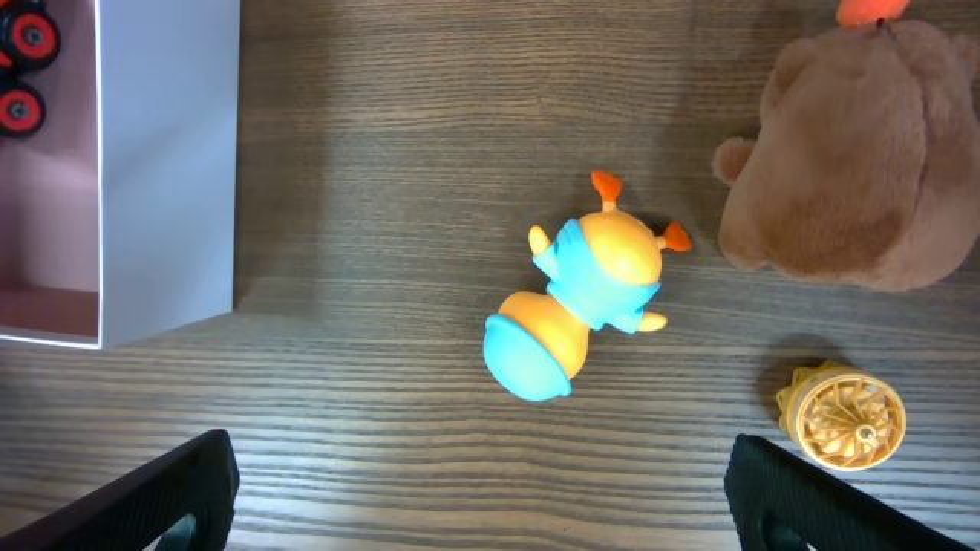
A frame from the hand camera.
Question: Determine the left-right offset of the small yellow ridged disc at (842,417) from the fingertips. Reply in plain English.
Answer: Measured left/right from the fingertips, the small yellow ridged disc at (842,417) sits 17.4 centimeters right.

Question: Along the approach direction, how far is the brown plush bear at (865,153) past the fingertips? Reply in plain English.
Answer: The fingertips would draw even with the brown plush bear at (865,153) after a forward move of 10.6 centimeters.

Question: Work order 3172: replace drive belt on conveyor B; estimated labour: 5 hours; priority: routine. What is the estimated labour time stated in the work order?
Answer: 5 hours.

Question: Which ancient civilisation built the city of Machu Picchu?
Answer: Machu Picchu was built by the Inca civilisation.

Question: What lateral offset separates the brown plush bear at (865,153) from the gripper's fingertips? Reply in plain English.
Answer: The lateral shift required before the jaws line up with the brown plush bear at (865,153) is 13.5 centimeters right.

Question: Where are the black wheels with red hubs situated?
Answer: Inside the open box.

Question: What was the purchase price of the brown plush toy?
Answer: The price of the plush toy cannot be determined from the photograph.

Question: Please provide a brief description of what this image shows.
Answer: A gripper is positioned above a wood-grain surface holding a yellow and light blue toy figure, a brown plush toy, a yellow ridged round object and an open box containing an item with black and red wheels.

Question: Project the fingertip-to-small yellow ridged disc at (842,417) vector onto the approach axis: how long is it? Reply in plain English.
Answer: The axial distance from the jaws to the small yellow ridged disc at (842,417) is 12.0 centimeters.

